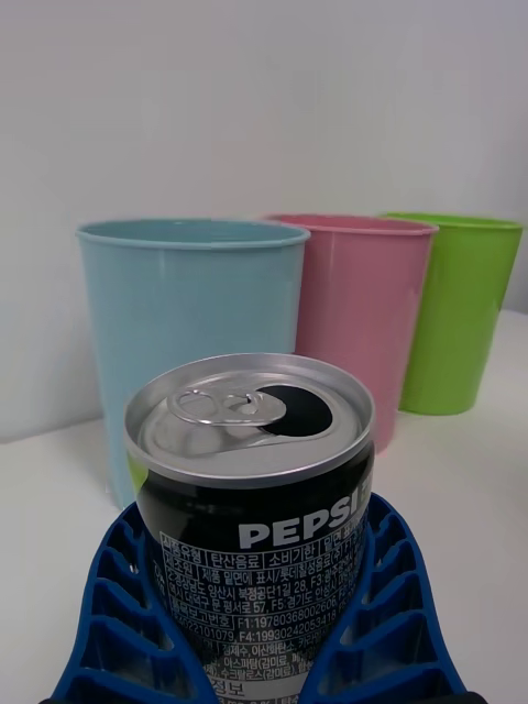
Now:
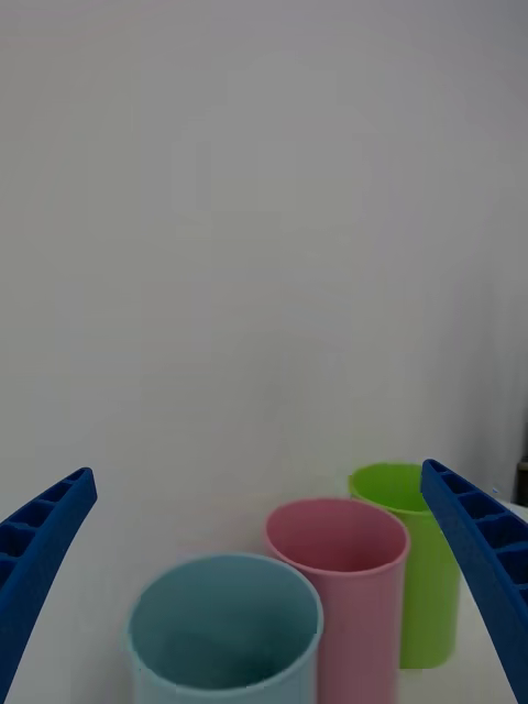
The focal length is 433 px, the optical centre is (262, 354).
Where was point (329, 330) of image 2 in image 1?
[382, 39]
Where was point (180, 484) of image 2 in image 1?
[177, 172]
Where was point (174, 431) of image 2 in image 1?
[170, 98]
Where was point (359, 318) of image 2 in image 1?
[424, 37]
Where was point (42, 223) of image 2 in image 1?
out of view
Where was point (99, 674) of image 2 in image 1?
[84, 357]
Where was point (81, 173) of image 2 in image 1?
out of view
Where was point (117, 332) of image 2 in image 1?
out of view
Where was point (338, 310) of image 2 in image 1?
[398, 13]
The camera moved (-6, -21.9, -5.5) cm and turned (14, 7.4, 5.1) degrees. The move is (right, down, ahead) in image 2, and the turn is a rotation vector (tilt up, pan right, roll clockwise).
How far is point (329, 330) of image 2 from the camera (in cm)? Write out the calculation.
Same point in image 1: (382, 39)
Lens distortion: small
Corrected for the turn = (382, 39) rotated by (-14, -7.4, -5.1) degrees = (292, 178)
Disparity in y = 178 − 330 = -152 px
Pixels from centre = 178 − 354 = -176 px
Depth = (focal length × move down − pixels from centre × move ahead) ÷ disparity = (433 × (-21.9) − (-176) × (-5.5)) ÷ (-152) = (-9482.7 − 968) ÷ (-152) = -10450.7 ÷ (-152) = 68.8 cm
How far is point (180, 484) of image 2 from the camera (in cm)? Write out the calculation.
Same point in image 1: (177, 172)
Lens distortion: small
Corrected for the turn = (177, 172) rotated by (-14, -7.4, -5.1) degrees = (114, 293)
Disparity in y = 293 − 484 = -191 px
Pixels from centre = 293 − 354 = -61 px
Depth = (focal length × move down − pixels from centre × move ahead) ÷ disparity = (433 × (-21.9) − (-61) × (-5.5)) ÷ (-191) = (-9482.7 − 335.5) ÷ (-191) = -9818.2 ÷ (-191) = 51.4 cm
